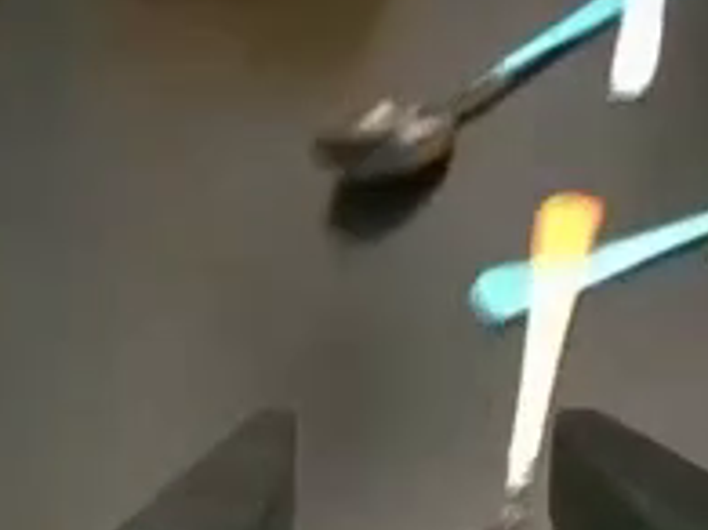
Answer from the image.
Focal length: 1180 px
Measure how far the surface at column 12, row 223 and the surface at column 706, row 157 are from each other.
The surface at column 12, row 223 and the surface at column 706, row 157 are 0.235 m apart.

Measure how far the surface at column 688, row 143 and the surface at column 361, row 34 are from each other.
The surface at column 688, row 143 and the surface at column 361, row 34 are 0.125 m apart.

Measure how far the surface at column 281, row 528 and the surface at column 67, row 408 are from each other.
The surface at column 281, row 528 and the surface at column 67, row 408 are 0.289 m apart.

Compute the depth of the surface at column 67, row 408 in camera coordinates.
Looking through the camera, the surface at column 67, row 408 is about 0.361 m away.

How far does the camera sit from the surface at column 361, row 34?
The range from the camera to the surface at column 361, row 34 is 0.437 m.

